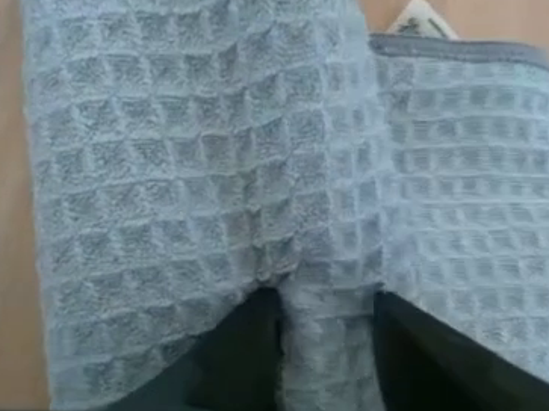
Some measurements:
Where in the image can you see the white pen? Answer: I don't see the white pen anywhere in the frame.
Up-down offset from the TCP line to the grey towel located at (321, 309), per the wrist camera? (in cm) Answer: Up: 0.6 centimeters.
